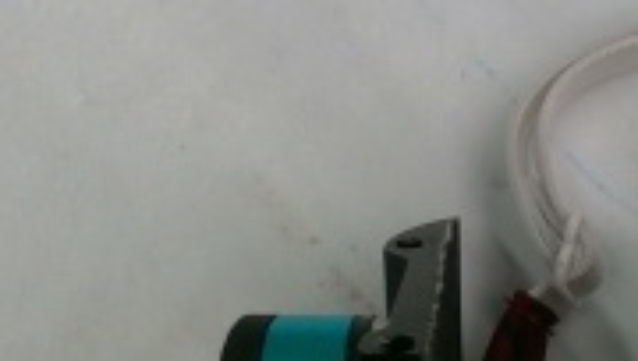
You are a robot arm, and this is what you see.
depth of point 544,242: 11.2 centimeters
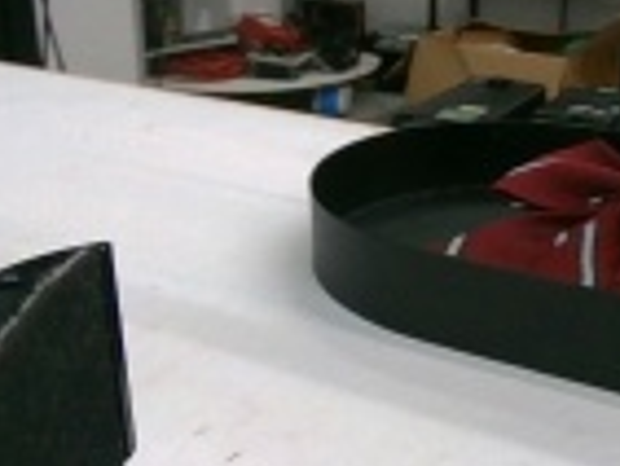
depth of the tray at 551,318: 25.9 centimeters
